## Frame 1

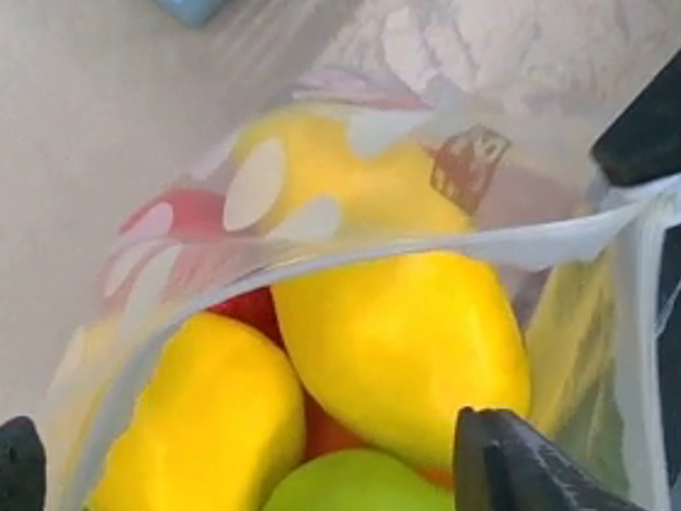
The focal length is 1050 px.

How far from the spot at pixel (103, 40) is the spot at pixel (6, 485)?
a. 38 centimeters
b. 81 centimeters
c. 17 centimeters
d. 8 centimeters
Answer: a.
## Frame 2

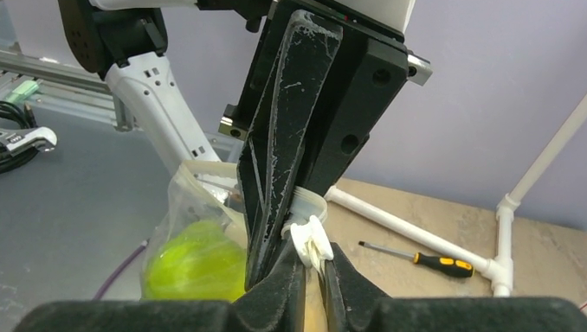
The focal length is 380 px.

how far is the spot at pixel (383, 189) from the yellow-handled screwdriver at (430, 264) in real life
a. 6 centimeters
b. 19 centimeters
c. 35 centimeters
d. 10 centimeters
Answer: b.
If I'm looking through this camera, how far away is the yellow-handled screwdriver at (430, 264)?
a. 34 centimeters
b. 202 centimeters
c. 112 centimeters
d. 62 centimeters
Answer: d.
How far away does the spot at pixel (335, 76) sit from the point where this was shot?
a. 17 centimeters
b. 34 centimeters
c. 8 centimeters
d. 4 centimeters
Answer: a.
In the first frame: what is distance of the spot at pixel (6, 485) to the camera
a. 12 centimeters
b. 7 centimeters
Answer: a.
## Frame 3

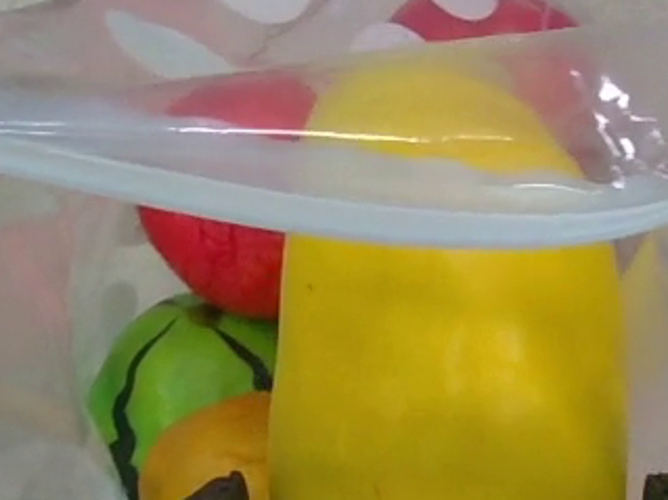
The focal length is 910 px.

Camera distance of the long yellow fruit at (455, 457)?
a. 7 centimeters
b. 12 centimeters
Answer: b.
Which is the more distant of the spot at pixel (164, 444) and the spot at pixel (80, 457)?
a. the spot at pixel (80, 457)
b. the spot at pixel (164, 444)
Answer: a.
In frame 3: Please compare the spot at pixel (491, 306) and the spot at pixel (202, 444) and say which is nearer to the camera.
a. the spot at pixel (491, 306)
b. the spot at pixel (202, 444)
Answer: a.
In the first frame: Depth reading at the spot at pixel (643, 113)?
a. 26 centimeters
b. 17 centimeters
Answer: b.
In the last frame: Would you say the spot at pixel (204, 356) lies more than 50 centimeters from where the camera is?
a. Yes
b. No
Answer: b.
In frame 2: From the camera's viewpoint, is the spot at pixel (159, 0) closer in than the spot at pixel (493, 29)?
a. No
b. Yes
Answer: b.
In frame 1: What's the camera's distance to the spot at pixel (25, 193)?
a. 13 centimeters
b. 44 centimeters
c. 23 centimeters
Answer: b.
